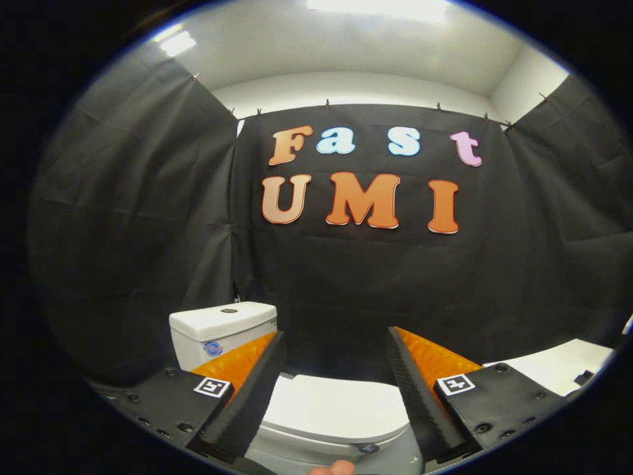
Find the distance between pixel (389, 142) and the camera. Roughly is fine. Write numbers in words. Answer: one hundred fifteen centimetres
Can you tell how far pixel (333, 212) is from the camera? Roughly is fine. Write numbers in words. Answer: one hundred twenty-one centimetres
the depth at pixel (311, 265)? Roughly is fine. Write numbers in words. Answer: one hundred twenty-three centimetres
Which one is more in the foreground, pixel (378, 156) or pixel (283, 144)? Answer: pixel (378, 156)
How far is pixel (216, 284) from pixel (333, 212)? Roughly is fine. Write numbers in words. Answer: ninety-one centimetres
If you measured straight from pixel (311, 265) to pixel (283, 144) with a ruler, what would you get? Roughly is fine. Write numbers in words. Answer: ninety-six centimetres
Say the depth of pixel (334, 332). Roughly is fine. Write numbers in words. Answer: one hundred sixteen centimetres
